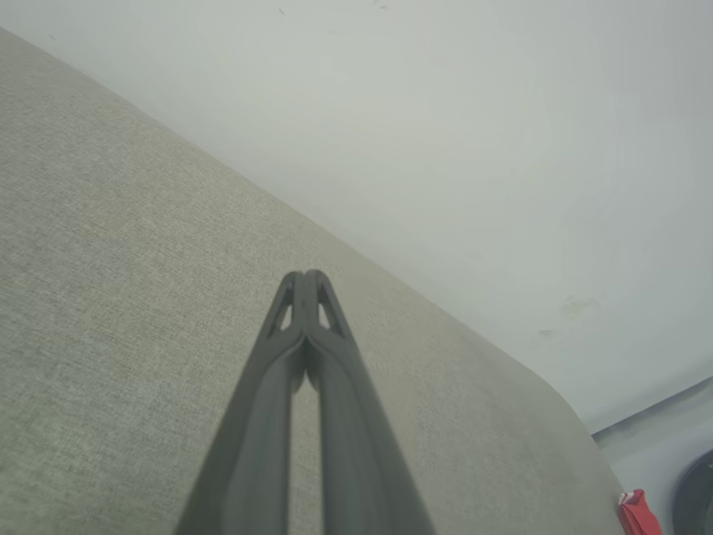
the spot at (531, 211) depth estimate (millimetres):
714
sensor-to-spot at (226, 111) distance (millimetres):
564
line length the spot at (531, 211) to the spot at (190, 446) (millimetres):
704
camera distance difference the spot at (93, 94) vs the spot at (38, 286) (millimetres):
156
